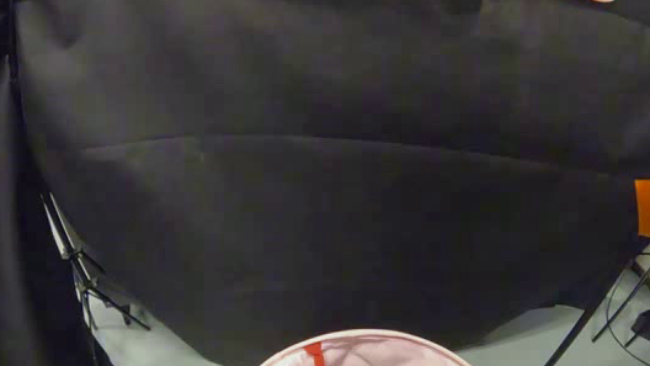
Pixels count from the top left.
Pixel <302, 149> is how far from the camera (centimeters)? 59.0 centimeters
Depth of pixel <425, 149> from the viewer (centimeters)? 58.2 centimeters
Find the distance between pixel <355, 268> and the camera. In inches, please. 27.3 inches
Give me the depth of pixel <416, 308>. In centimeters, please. 74.2 centimeters
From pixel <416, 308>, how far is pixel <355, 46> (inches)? 22.5 inches
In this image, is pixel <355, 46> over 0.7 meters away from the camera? no
